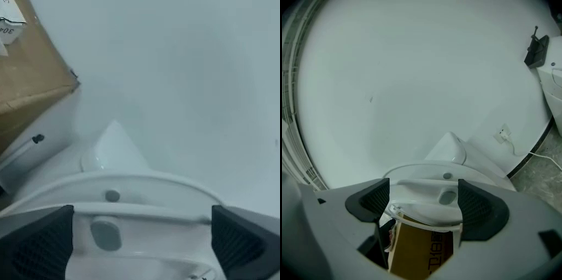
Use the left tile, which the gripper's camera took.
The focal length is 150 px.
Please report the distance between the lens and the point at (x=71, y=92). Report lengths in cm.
around 31.0 cm
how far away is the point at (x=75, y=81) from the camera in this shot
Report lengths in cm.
around 29.7 cm
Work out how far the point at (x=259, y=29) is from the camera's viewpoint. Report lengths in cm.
around 23.8 cm
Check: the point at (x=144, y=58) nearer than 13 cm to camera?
no
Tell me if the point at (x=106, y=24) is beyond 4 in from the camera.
yes
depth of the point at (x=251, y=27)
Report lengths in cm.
around 23.9 cm
